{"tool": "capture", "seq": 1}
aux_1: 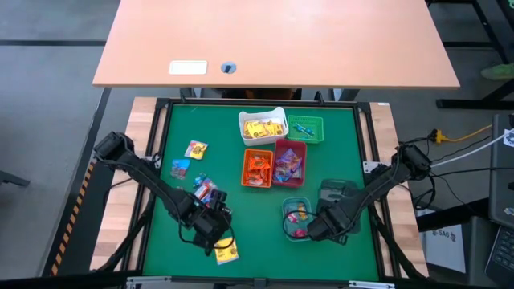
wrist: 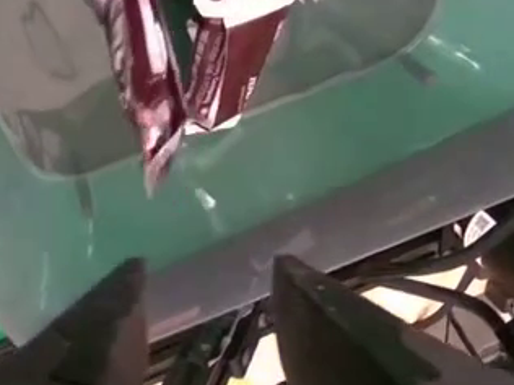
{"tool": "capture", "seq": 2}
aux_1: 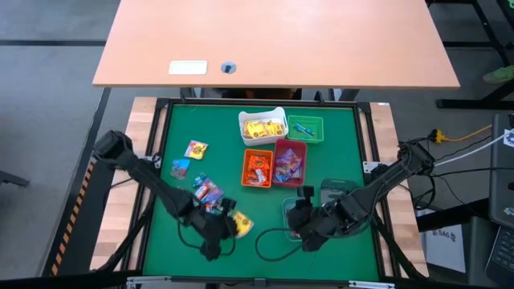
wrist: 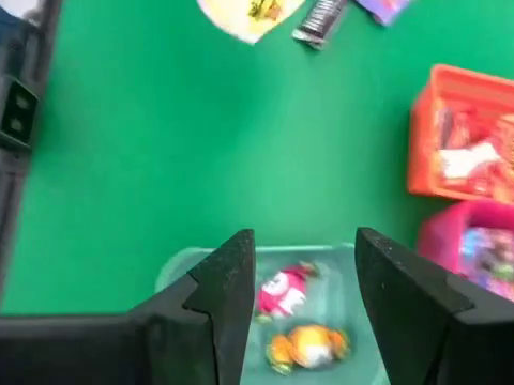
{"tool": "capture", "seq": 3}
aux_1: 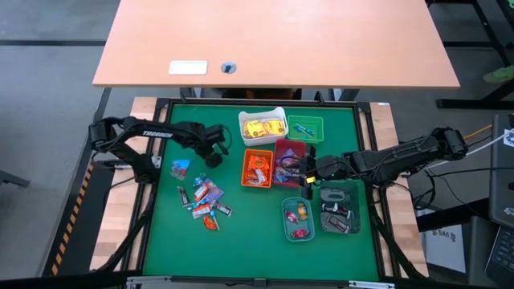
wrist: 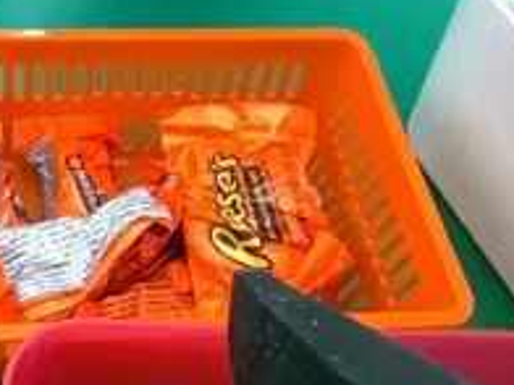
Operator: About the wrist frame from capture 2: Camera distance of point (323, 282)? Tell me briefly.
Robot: About 0.294 metres from the camera.
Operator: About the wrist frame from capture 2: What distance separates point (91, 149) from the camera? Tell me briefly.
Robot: It's roughly 0.295 metres from the lens.
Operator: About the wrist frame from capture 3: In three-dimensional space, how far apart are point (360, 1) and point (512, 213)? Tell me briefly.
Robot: Straight line: 0.139 metres.
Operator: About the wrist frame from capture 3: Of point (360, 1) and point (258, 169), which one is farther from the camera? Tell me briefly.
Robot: Farther: point (360, 1)
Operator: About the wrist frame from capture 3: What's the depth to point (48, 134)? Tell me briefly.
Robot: Its depth is about 0.293 metres.
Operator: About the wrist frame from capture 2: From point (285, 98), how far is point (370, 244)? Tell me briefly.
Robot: My estimate is 0.256 metres.
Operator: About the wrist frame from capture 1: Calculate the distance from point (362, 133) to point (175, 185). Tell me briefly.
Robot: Roughly 0.085 metres in a straight line.
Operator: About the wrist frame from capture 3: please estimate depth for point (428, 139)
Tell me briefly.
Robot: 0.353 metres or so.
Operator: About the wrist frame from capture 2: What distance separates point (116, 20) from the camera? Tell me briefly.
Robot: About 0.317 metres from the camera.
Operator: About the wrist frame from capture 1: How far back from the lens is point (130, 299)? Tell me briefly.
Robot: Close to 0.079 metres.
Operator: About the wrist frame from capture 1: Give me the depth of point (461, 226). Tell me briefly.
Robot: Point (461, 226) sits about 0.316 metres away.
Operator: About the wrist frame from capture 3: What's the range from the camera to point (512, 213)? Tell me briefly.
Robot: The camera is 0.321 metres from point (512, 213).
